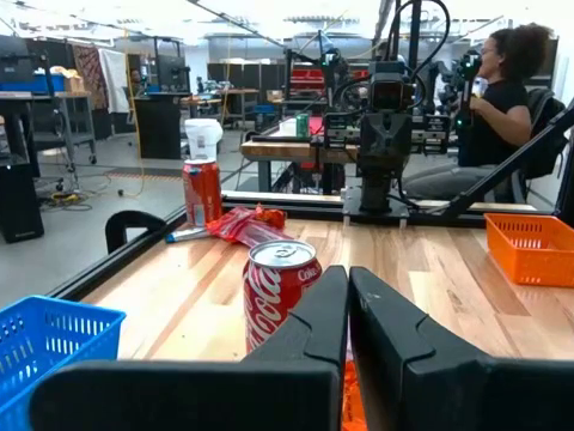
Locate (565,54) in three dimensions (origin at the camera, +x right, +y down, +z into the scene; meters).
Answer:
(2.937, -1.702, 3.865)

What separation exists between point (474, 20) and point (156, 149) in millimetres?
4513

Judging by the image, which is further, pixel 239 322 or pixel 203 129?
pixel 203 129

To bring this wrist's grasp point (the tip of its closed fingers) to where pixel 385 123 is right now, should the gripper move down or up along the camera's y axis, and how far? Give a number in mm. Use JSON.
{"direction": "up", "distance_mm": 151}

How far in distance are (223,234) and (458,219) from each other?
440 millimetres

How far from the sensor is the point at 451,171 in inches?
74.11

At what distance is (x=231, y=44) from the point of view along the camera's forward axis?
16.665 ft

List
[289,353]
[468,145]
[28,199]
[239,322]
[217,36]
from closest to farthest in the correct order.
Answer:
[289,353] < [239,322] < [468,145] < [28,199] < [217,36]

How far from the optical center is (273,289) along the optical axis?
0.958 ft

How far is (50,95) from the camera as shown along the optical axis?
166.98 inches

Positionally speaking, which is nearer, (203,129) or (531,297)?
(531,297)

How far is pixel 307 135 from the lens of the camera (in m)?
1.980

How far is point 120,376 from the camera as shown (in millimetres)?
36

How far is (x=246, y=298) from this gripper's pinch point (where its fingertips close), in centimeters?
21.8

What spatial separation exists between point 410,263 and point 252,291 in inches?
13.58

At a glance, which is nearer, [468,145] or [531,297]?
[531,297]

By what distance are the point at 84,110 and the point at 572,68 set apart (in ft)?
19.608

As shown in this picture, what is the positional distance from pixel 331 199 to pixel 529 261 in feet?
1.491

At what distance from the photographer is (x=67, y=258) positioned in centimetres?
278.7

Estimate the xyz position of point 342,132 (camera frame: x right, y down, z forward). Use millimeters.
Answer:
(89, -131, 609)

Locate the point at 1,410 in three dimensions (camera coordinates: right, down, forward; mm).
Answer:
(-176, 121, 250)

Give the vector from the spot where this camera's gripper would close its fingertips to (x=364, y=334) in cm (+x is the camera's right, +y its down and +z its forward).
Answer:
(-0.1, 0.6, -2.6)

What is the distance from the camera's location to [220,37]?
512.7 centimetres

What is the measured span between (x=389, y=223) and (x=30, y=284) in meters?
2.456

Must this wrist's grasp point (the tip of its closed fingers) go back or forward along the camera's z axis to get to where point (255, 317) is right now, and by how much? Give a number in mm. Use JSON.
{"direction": "forward", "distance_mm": 202}

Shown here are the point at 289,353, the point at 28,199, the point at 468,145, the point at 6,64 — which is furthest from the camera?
the point at 6,64

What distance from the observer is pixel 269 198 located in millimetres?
864
